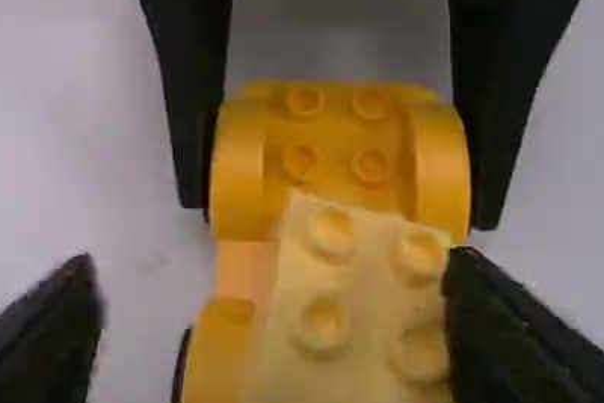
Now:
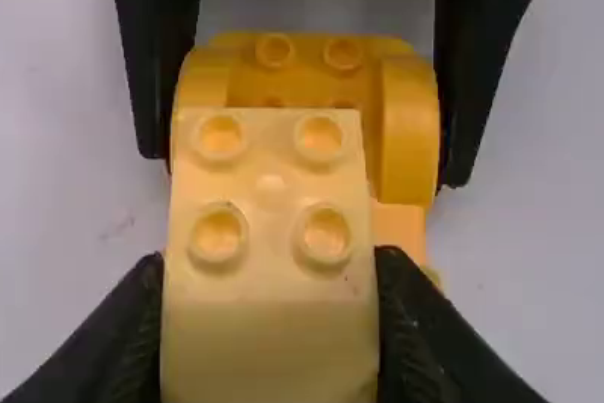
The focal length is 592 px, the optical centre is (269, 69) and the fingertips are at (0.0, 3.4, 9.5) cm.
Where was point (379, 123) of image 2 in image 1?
[411, 170]
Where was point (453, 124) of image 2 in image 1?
[482, 173]
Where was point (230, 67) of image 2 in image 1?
[264, 118]
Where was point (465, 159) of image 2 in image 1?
[495, 205]
